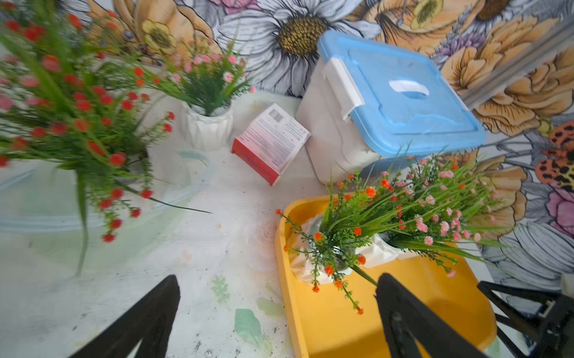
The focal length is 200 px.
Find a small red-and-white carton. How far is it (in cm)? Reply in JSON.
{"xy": [270, 143], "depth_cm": 37.6}
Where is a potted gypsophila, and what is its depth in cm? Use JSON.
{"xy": [413, 214], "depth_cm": 26.4}
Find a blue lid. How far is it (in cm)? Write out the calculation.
Location: (421, 117)
Edge pixels: (345, 34), (437, 151)
Size in pixels = √((437 − 345)² + (151 − 34)²) = 149 px
Actual size ≈ 25.0 cm
Distance from the camera = focal length × actual size ÷ size in pixels = 200 × 25.0 ÷ 149 = 33.6 cm
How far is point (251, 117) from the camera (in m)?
0.443
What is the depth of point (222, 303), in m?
0.278
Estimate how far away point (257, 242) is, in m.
0.332
